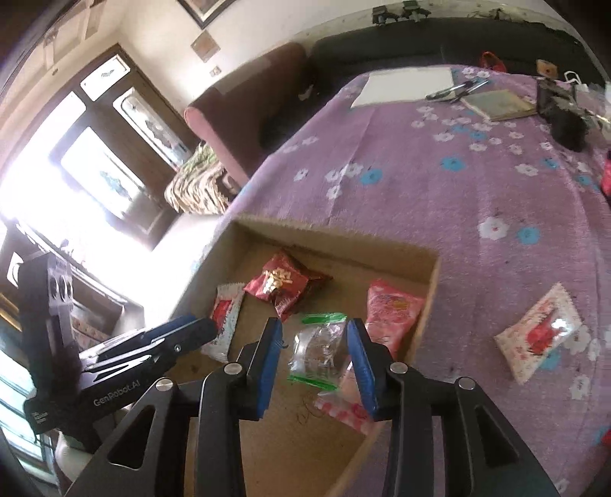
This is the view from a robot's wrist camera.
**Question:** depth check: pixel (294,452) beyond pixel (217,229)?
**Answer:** Nope.

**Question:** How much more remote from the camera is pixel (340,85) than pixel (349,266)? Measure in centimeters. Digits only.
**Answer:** 95.8

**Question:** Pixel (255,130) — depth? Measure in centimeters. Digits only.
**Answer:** 114.8

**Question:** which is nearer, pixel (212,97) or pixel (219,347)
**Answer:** pixel (219,347)

